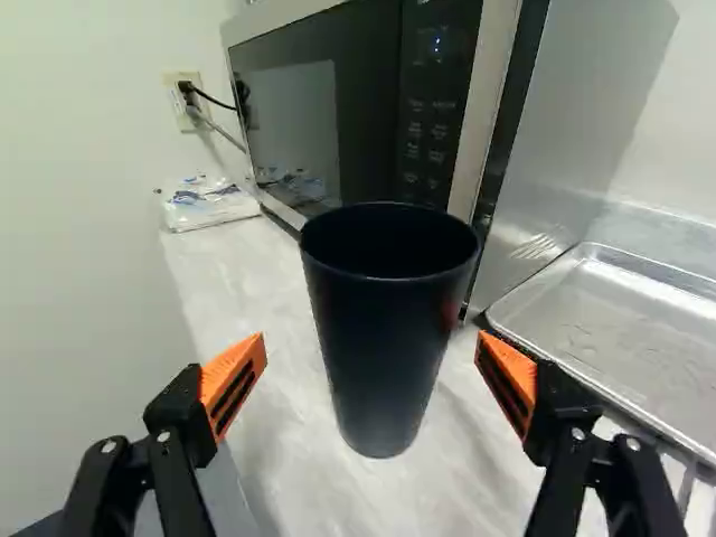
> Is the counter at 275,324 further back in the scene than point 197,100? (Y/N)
N.
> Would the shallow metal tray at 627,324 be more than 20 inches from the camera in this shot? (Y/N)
N.
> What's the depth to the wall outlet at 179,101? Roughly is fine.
22 inches.
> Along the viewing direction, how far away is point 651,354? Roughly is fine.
11 inches.
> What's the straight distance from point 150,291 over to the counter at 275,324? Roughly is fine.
23 inches.
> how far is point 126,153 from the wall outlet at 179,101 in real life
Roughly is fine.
6 inches.
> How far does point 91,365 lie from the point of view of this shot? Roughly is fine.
26 inches.
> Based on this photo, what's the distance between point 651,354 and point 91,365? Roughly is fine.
43 inches.
